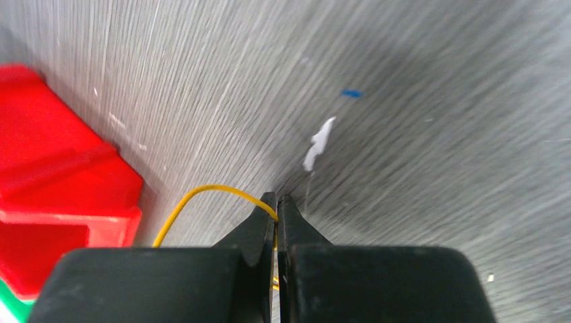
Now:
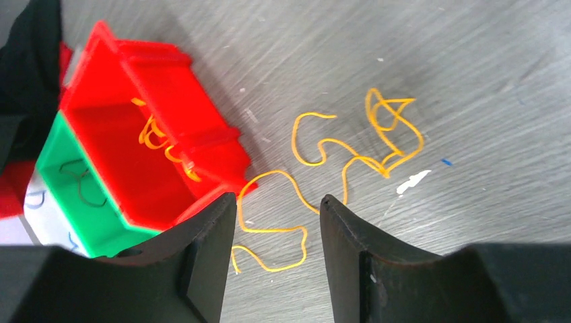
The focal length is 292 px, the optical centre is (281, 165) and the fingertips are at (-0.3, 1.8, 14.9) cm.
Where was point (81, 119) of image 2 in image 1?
out of view
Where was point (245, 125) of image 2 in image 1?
[118, 135]
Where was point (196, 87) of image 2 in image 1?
[59, 106]
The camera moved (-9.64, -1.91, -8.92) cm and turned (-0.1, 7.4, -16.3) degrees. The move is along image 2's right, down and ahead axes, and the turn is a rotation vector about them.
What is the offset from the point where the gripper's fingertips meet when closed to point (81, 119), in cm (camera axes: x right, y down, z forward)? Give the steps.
In image 1: out of view, so can't triangulate
Depth by eye ≈ 29.1 cm
Right of the camera ≈ -20.3 cm
Down from the camera ≈ -4.6 cm
Offset = (right, down, depth) - fingertips = (-20.3, -4.6, 29.1) - (-0.3, 1.8, 14.9) = (-20.0, -6.4, 14.2) cm
Between the fingers? no
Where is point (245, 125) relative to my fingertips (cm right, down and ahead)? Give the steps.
In image 1: (118, 135)
Lens distortion: small
Without the rotation = (118, 135) rotated by (0.1, -7.4, 16.3) degrees = (82, 78)
Parallax in x = 82 - 245 = -163 px
Pixels from centre = 82 - 281 = -199 px
Depth = (focal length · move right - pixels from centre · move ahead) / parallax = (292 · (-9.64) - (-199) · (-8.92)) / (-163) = (-2814.88 - 1775.08) / (-163) = -4589.96 / (-163) = 28.2 cm
Right of the camera = (x - centre x) · depth / focal length = (245 - 281) · 28.2 / 292 = -3.5 cm
Down from the camera = (y - centre y) · depth / focal length = (125 - 165) · 28.2 / 292 = -3.9 cm
Offset = (right, down, depth) - fingertips = (-3.5, -3.9, 28.2) - (-0.3, 1.8, 14.9) = (-3.2, -5.7, 13.3) cm
Between the fingers? no
